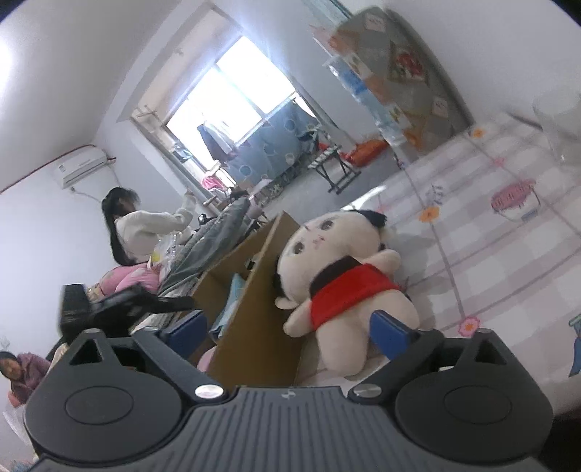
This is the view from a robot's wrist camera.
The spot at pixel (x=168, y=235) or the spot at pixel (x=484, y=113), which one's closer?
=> That would be the spot at pixel (x=484, y=113).
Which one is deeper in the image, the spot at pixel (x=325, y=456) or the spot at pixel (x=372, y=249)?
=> Farther: the spot at pixel (x=372, y=249)
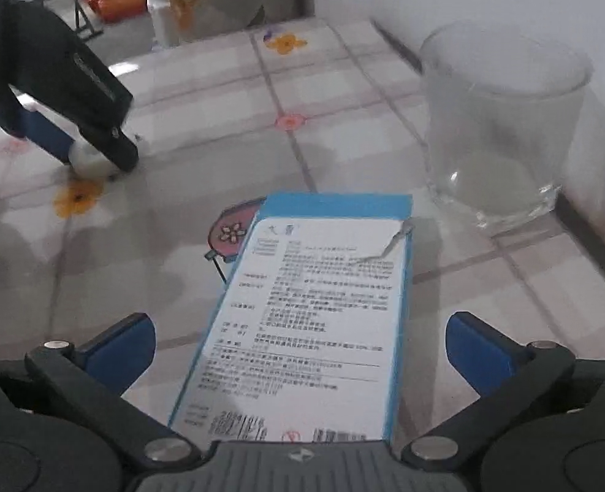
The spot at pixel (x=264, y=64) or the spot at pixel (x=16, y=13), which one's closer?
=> That would be the spot at pixel (x=16, y=13).
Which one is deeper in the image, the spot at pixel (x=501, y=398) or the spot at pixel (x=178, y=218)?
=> Farther: the spot at pixel (x=178, y=218)
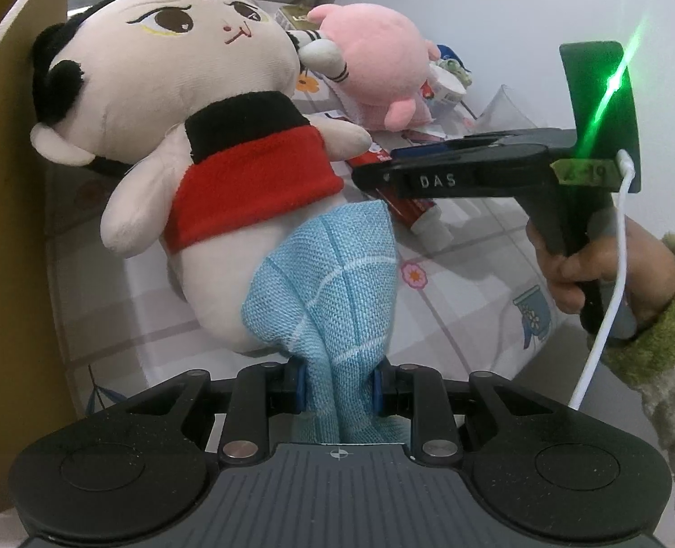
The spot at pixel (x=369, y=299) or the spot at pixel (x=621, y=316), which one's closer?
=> That would be the spot at pixel (x=369, y=299).
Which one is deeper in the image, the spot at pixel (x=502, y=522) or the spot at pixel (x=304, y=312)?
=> Farther: the spot at pixel (x=304, y=312)
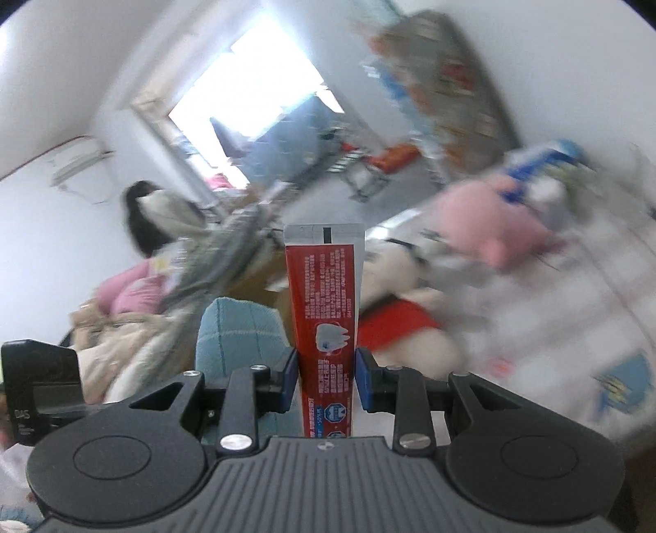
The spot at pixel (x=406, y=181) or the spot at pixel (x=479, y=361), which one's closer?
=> That would be the spot at pixel (x=479, y=361).
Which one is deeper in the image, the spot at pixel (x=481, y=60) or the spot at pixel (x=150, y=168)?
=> Farther: the spot at pixel (x=150, y=168)
